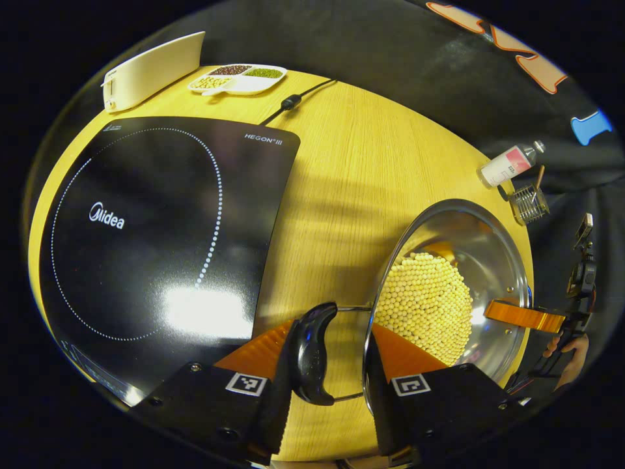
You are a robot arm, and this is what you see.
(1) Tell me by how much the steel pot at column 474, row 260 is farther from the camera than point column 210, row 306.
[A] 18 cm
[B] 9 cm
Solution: B
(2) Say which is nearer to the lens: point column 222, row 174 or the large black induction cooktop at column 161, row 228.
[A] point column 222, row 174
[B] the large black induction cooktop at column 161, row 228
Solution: B
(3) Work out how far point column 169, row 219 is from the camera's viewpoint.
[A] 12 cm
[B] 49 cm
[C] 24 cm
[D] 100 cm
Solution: A
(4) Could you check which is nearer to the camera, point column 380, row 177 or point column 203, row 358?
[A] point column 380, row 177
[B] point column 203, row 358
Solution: B
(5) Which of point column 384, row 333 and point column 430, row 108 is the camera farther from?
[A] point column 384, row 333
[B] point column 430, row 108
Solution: B
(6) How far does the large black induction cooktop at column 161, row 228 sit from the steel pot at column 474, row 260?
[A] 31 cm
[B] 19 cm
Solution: A
